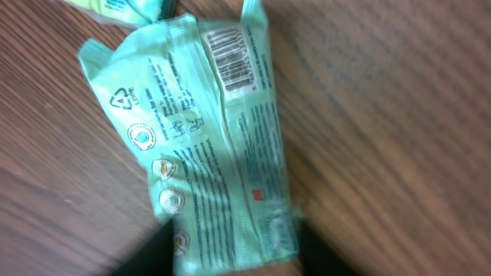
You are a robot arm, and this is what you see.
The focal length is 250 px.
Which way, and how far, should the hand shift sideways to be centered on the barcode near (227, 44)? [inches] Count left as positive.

0.2

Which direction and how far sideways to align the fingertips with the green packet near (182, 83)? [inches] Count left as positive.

0.8

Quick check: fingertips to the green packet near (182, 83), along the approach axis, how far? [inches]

0.5

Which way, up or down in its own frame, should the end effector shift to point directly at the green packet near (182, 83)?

up

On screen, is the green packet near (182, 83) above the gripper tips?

yes

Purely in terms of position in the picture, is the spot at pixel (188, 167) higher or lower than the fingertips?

higher

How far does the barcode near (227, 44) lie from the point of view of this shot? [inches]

3.3

